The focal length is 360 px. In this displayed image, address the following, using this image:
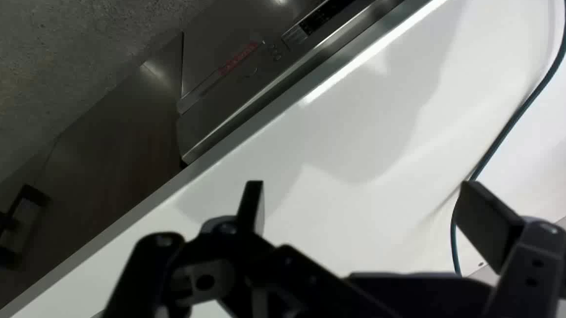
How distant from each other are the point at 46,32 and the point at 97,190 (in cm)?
73.8

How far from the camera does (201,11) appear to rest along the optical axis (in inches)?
45.59

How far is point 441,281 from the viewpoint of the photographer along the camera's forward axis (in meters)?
0.09

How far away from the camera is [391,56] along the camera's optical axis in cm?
43.0

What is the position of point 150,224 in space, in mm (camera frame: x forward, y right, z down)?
(485, -176, 88)

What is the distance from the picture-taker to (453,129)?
518mm

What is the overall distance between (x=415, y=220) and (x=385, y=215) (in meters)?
0.07

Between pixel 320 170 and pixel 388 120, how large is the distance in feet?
0.38

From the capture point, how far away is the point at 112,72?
47.60 inches

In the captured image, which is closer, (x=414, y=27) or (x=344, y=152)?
(x=414, y=27)

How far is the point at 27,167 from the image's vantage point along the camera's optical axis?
1183mm

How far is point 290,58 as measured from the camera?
0.47 meters

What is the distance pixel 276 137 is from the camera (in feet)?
1.49

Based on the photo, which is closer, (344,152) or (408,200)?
(344,152)

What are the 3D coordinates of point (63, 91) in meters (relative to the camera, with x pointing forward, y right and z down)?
(1.208, -0.727, -0.222)

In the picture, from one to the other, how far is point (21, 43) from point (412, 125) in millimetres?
1182

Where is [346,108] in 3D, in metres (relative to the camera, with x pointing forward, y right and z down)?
(0.454, 0.081, -0.065)

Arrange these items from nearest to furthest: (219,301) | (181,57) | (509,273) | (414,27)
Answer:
(509,273) → (219,301) → (414,27) → (181,57)

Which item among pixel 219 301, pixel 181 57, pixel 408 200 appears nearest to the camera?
pixel 219 301

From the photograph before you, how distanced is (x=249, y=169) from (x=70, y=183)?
0.51 metres

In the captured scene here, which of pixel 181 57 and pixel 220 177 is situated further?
pixel 181 57

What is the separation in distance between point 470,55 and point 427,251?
1.261 feet

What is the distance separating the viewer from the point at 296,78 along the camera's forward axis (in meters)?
0.47
